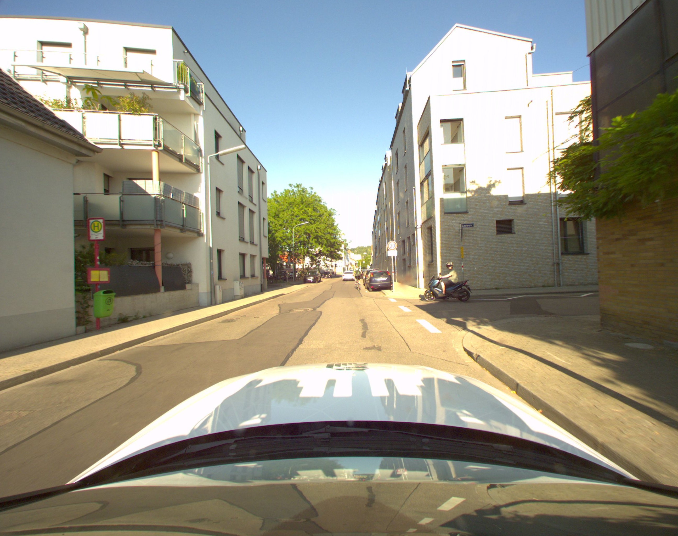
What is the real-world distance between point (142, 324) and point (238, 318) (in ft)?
8.05

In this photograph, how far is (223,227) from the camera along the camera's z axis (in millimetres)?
13545

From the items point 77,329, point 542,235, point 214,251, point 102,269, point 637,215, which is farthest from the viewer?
point 542,235

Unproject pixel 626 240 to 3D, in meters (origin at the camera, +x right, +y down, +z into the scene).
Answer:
(5.01, -0.46, 4.50)

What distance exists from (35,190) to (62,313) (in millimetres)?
2843

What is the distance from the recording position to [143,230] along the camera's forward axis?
34.1 ft

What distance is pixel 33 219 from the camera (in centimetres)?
567

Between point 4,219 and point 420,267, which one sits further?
point 420,267

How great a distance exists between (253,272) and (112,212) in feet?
32.0

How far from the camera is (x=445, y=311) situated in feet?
26.8

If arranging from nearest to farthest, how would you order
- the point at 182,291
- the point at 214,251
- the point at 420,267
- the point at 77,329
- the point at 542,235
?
1. the point at 77,329
2. the point at 182,291
3. the point at 214,251
4. the point at 542,235
5. the point at 420,267

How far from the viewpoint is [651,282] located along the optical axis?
414 centimetres

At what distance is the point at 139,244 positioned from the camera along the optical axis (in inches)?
449

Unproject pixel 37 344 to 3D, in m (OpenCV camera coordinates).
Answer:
(-6.12, 1.53, 5.06)

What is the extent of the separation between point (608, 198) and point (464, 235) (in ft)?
33.3

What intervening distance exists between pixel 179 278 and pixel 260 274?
8.70 metres

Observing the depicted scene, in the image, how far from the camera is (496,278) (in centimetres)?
1401

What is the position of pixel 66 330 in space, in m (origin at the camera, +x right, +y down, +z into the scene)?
(-6.85, 1.56, 6.28)

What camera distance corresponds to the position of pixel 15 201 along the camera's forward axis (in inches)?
211

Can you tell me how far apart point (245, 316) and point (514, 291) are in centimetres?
1261

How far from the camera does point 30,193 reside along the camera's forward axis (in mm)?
5609

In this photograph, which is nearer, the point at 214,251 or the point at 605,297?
the point at 605,297

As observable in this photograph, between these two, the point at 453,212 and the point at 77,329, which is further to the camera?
the point at 453,212
